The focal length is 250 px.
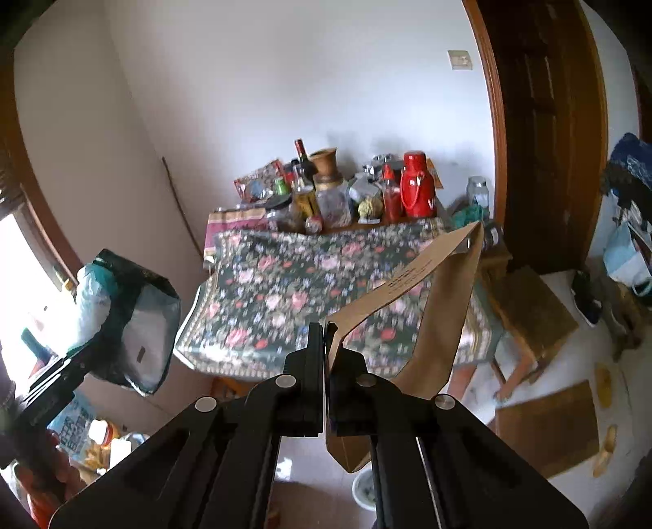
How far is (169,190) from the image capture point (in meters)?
1.066

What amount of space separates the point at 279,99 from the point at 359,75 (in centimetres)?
31.9

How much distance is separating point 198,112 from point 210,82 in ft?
0.498

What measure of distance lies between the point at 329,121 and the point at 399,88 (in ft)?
1.007

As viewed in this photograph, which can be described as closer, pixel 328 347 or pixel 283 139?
pixel 328 347

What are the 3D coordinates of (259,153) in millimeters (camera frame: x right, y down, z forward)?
(-251, -492, 956)

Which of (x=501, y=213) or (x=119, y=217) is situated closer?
(x=119, y=217)

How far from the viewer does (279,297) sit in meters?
0.608

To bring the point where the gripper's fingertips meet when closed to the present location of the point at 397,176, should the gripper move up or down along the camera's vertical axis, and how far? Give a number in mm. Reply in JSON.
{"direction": "up", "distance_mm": 316}

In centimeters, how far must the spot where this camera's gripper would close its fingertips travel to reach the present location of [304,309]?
42.7

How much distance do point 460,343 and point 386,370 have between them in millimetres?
156

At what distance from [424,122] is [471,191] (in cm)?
34.8

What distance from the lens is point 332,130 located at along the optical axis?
867 millimetres

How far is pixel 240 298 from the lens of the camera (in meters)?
0.653

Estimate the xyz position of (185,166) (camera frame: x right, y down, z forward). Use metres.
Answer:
(-0.647, -0.498, 1.010)

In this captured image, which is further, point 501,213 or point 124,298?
point 501,213

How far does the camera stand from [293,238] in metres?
0.757

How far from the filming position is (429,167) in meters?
0.865

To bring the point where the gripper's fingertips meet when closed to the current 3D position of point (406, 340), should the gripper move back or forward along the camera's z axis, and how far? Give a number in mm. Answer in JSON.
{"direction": "forward", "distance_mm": 279}

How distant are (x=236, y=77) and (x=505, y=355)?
5.559 ft

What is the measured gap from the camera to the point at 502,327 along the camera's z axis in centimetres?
34.8

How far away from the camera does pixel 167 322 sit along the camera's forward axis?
165mm

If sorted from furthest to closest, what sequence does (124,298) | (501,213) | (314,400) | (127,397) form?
(501,213) > (127,397) > (124,298) > (314,400)

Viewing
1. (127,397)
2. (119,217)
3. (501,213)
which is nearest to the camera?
(127,397)

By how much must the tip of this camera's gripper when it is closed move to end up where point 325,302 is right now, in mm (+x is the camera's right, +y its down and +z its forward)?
(13, 35, 421)

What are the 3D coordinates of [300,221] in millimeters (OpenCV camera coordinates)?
(-62, -159, 809)

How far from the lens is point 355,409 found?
0.233 ft
